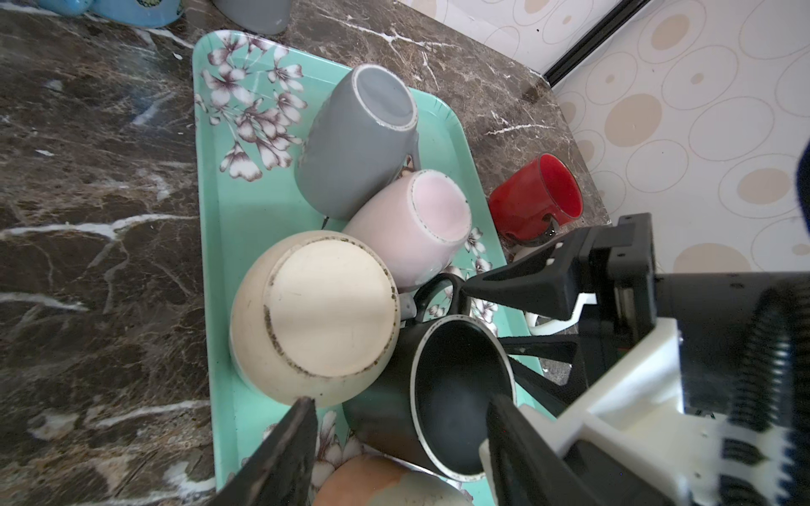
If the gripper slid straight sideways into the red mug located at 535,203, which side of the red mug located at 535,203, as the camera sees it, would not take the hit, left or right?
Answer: right
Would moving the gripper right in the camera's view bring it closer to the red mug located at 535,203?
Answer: yes
